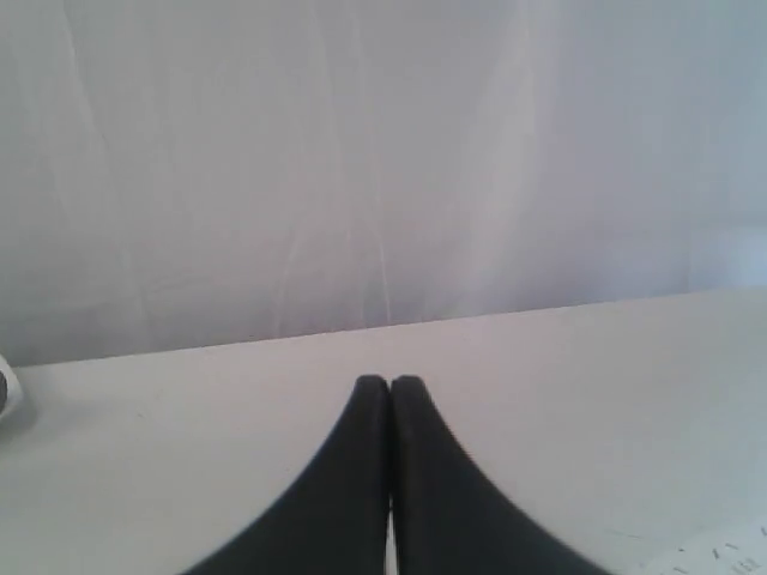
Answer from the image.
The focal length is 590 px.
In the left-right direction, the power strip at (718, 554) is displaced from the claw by 0.205 m to the right.
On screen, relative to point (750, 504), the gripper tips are higher.
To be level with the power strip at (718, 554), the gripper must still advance 0.178 m.
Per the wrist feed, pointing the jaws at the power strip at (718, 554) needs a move down.
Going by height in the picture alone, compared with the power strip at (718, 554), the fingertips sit higher.
